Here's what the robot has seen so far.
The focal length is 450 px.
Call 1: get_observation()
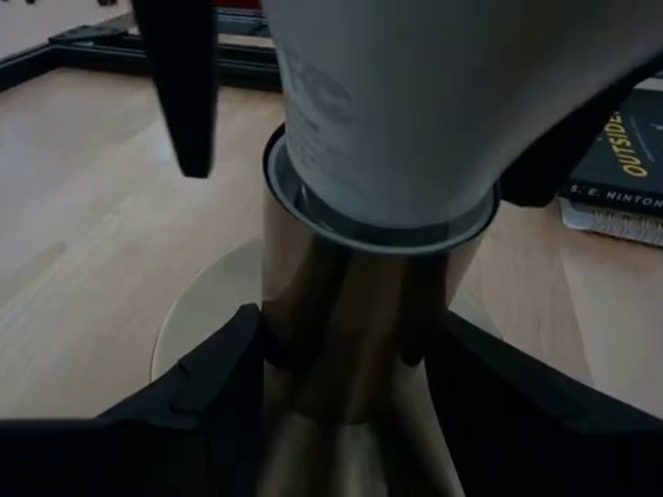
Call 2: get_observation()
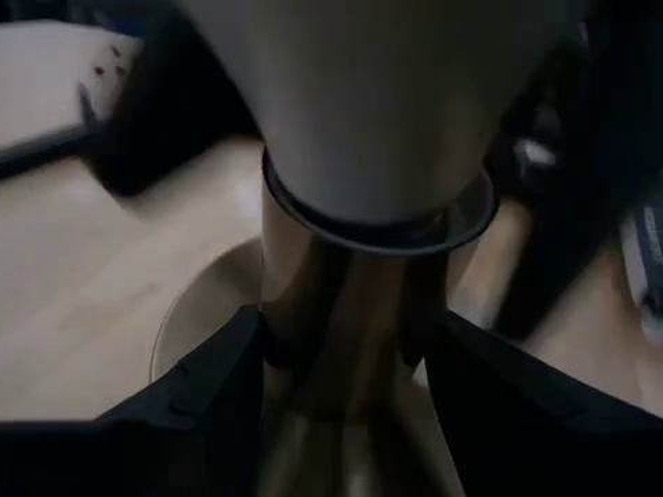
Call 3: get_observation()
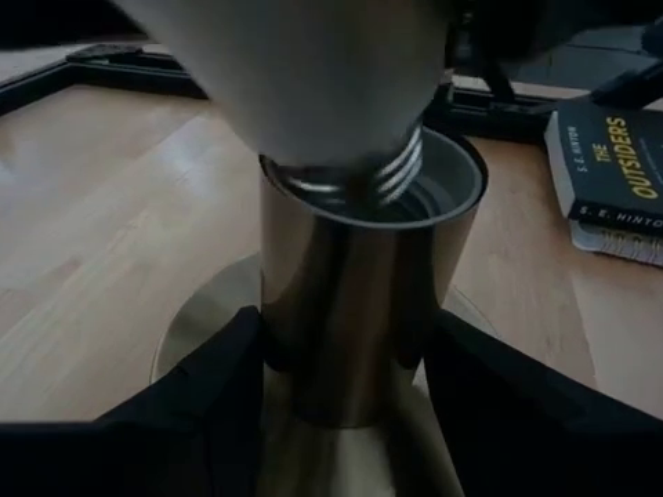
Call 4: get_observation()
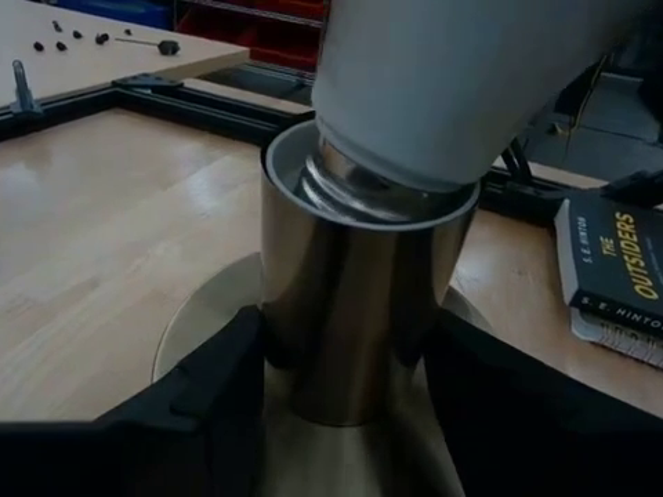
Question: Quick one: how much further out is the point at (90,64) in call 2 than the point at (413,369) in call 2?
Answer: by 66.5 cm

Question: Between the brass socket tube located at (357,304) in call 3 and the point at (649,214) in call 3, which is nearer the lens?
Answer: The brass socket tube located at (357,304) in call 3 is nearer.

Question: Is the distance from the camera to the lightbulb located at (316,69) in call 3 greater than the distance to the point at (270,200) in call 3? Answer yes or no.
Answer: no

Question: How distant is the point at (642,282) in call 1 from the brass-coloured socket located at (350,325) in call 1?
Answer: Around 23.2 cm.

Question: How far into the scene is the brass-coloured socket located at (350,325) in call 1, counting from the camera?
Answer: Around 8.4 cm.

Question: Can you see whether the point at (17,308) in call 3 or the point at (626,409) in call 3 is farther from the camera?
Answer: My answer is the point at (17,308) in call 3.

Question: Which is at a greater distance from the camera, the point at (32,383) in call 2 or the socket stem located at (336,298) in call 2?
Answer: The point at (32,383) in call 2, I'd say.

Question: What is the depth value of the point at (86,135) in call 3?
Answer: 38.2 cm from the camera.

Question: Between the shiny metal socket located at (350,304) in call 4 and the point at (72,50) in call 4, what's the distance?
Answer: Estimated: 82.7 cm.

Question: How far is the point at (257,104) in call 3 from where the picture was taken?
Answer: Its depth is about 6.0 cm.

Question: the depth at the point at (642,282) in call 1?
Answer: Roughly 24.9 cm.

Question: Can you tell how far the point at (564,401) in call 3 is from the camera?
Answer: The point at (564,401) in call 3 sits about 6.5 cm away.

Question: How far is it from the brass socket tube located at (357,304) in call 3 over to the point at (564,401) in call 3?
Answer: About 3.4 cm.

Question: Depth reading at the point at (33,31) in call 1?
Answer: It's 58.4 cm away.

